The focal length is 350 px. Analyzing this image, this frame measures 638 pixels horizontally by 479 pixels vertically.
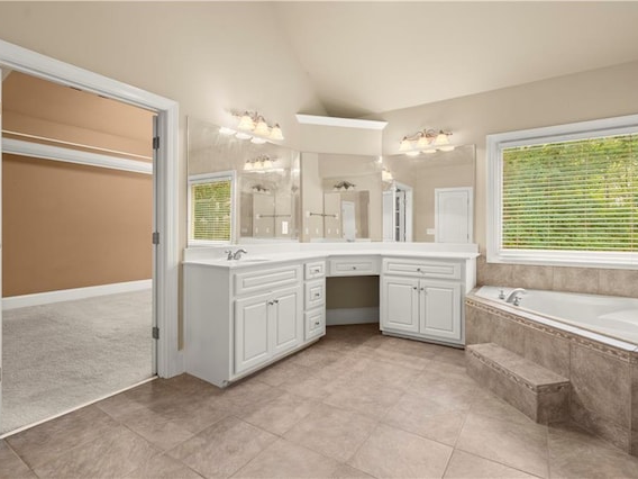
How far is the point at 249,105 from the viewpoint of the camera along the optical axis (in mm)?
3391

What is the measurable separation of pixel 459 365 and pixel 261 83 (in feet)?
10.5

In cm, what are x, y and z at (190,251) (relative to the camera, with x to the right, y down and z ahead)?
(-102, 9, 279)

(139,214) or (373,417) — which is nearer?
(373,417)

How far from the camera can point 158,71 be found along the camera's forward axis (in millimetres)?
2567

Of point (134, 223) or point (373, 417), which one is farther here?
point (134, 223)

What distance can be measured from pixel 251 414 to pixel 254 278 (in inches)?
36.2

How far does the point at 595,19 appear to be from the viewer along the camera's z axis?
2751mm

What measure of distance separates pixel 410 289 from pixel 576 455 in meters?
1.85

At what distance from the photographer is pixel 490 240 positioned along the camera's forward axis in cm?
359

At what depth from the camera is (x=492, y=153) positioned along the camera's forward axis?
11.7 ft

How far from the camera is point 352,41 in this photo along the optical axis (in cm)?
358

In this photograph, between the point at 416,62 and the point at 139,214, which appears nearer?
the point at 416,62

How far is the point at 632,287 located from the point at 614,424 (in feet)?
5.81

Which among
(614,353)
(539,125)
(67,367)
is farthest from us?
(539,125)

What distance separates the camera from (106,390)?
7.91ft

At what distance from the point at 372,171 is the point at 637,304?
2728mm

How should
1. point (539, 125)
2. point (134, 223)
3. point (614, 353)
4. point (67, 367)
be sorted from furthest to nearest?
point (134, 223) → point (539, 125) → point (67, 367) → point (614, 353)

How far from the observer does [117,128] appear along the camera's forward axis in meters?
5.55

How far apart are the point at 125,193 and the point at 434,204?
5220mm

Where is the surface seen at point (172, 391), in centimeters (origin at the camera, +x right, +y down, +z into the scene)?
(-100, 104, 241)

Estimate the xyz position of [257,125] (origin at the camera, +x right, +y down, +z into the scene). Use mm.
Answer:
(-596, -1115, 3411)

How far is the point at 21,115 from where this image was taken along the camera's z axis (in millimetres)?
4647
